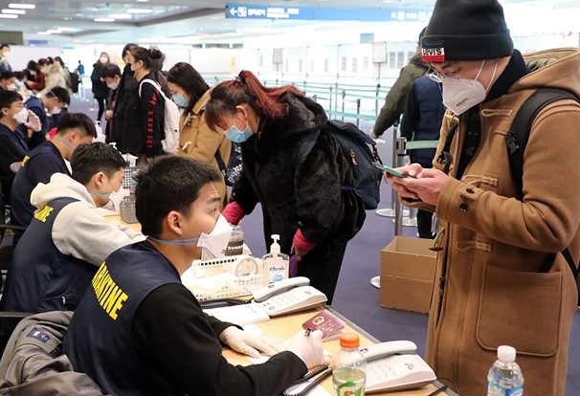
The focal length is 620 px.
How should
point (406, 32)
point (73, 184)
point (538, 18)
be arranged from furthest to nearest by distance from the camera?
point (406, 32)
point (538, 18)
point (73, 184)

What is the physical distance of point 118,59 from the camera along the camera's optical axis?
1891 centimetres

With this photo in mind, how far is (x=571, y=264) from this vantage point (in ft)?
5.43

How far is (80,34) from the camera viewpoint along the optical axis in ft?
111

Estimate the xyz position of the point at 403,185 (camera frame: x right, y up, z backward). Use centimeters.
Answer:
(32, 4, -176)

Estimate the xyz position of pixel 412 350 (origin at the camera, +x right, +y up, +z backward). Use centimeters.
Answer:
(34, -43, -172)

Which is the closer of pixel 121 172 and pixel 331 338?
pixel 331 338

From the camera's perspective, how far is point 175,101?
4912 mm

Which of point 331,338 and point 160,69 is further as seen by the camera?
point 160,69

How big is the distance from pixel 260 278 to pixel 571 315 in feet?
3.83

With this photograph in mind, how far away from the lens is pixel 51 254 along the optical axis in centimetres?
229

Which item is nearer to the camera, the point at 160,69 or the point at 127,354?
the point at 127,354

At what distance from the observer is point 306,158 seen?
2515 mm

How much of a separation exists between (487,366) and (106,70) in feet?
22.9

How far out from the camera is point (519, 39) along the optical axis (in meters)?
9.95

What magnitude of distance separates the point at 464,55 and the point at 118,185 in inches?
76.1

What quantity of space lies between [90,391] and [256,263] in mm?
1165

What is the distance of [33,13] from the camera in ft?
63.5

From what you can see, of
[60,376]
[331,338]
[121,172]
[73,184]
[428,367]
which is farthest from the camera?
[121,172]

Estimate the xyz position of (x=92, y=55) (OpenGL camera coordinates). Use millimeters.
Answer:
(-10968, 7940, -34082)

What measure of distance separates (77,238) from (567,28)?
16.3m

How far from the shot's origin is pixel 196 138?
4482 mm

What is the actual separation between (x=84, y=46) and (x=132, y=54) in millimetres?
43614
